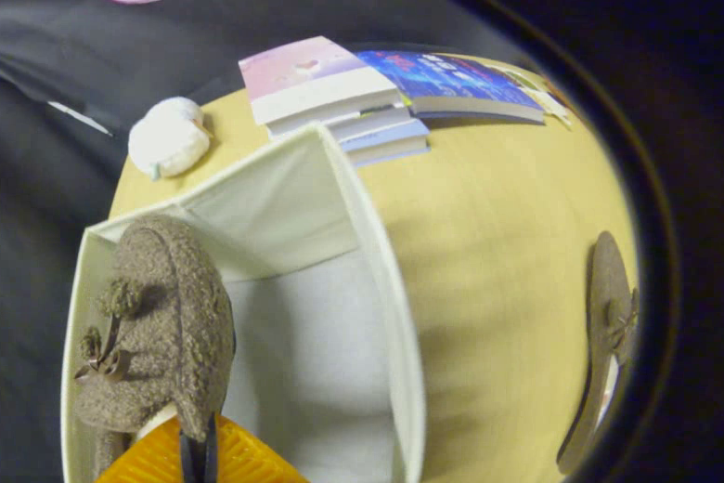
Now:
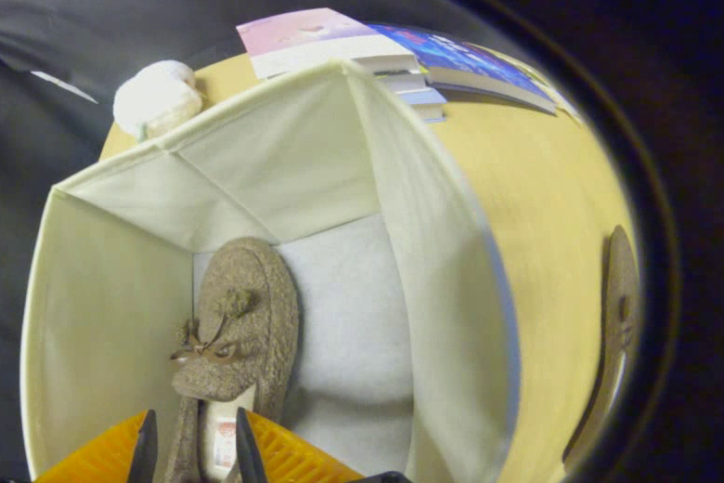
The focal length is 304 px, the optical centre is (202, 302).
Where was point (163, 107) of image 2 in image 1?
[174, 148]
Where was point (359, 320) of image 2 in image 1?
[348, 341]
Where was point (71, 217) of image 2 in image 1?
[104, 257]
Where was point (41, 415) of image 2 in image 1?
[76, 420]
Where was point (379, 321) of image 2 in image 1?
[365, 342]
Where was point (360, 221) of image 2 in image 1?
[348, 255]
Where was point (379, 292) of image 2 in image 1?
[364, 316]
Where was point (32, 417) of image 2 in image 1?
[68, 422]
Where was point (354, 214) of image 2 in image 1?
[341, 249]
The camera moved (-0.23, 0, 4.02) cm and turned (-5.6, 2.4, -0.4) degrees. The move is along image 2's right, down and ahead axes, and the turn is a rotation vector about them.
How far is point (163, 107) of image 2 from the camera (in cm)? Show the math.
In image 1: (174, 148)
Lens distortion: too large to triangulate
Estimated depth: about 32.4 cm
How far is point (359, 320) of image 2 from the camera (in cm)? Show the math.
In image 1: (348, 341)
Lens distortion: too large to triangulate
Estimated depth: about 20.2 cm
